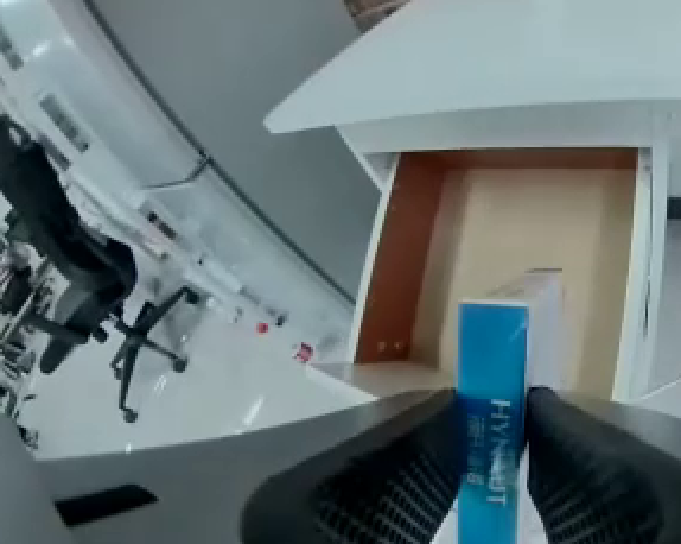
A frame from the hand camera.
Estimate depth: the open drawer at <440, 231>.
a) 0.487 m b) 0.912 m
a) 0.487 m
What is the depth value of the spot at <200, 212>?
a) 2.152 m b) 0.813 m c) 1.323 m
b) 0.813 m
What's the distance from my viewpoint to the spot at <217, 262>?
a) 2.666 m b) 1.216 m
b) 1.216 m
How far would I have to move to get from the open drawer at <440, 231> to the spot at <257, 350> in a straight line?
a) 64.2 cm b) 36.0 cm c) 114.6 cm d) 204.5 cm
c) 114.6 cm
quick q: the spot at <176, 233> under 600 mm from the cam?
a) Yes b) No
b) No
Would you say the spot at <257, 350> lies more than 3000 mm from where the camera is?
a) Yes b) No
b) No
